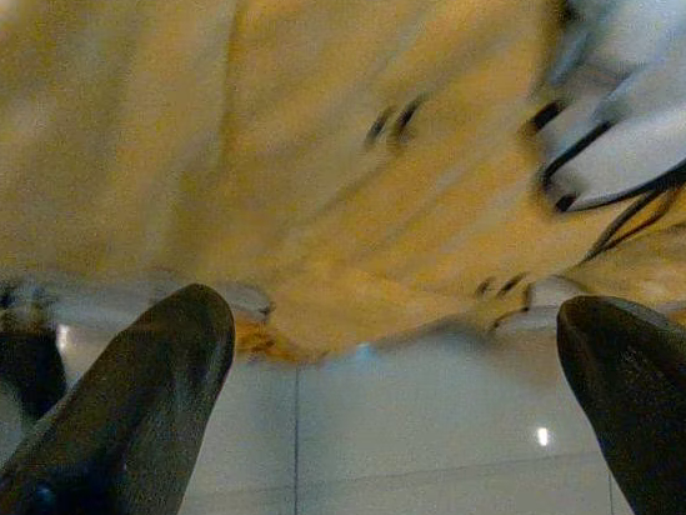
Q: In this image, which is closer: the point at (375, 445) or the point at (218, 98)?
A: the point at (218, 98)
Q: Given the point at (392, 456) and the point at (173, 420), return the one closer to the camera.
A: the point at (173, 420)
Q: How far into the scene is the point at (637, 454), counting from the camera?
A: 3 in
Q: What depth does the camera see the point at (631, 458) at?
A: 3 in
